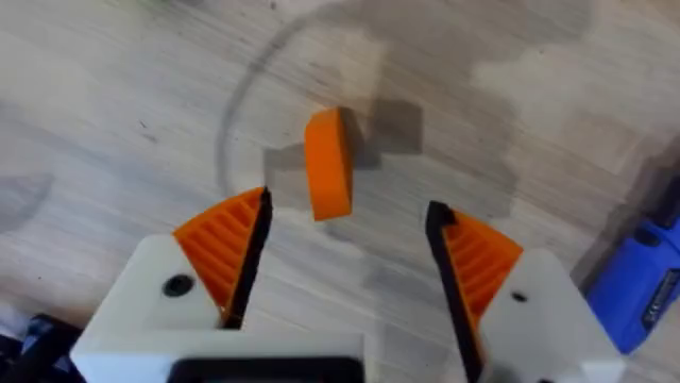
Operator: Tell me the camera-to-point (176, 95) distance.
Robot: 26.2 cm
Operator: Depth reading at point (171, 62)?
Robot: 25.5 cm
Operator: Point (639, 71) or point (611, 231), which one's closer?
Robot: point (639, 71)
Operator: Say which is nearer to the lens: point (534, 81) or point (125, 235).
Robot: point (534, 81)
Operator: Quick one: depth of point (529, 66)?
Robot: 25.0 cm
